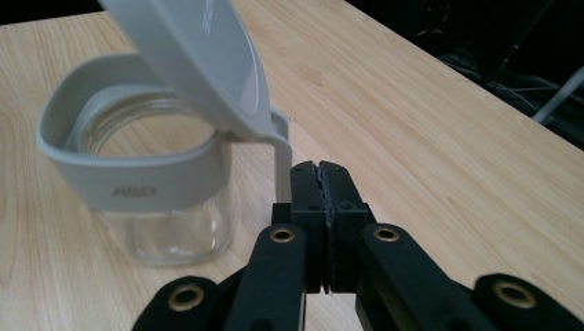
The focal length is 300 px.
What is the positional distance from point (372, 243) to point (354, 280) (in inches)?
0.69

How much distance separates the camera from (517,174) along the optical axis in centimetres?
28.0

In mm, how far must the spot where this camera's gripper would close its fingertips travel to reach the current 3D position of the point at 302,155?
153

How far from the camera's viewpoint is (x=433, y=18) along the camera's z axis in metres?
1.580

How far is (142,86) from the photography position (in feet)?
0.553

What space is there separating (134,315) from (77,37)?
320 mm

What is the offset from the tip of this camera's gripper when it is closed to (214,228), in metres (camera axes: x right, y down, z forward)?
(-0.062, 0.037, 0.093)

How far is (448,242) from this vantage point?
22.6cm

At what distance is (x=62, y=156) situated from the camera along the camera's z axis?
11.1 cm

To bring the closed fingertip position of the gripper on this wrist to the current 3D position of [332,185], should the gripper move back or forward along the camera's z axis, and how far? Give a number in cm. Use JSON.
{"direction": "back", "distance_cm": 2.2}

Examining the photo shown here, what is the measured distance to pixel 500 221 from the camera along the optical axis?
24.3cm

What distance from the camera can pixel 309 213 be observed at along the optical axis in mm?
78

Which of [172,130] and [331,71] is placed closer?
[172,130]

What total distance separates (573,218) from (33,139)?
1.492ft

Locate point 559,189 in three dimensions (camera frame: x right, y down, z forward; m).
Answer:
(0.247, 0.023, 0.274)

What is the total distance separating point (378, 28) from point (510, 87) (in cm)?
153.8

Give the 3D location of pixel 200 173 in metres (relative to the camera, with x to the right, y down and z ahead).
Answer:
(-0.039, 0.003, 0.127)

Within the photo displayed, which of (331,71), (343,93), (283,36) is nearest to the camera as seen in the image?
(343,93)

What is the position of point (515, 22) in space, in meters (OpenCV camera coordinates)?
(1.096, -0.695, 1.452)

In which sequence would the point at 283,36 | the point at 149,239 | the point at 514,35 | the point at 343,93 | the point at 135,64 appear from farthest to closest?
the point at 514,35, the point at 283,36, the point at 343,93, the point at 149,239, the point at 135,64

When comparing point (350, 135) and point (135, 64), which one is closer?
point (135, 64)

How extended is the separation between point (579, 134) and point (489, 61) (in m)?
0.539

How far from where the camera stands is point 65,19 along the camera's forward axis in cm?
35.4

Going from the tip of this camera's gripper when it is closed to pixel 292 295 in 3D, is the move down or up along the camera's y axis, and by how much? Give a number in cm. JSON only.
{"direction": "down", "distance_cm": 1.7}

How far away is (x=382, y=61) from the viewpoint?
38.2 centimetres

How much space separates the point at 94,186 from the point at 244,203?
11.7 centimetres

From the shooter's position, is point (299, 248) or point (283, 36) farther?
point (283, 36)
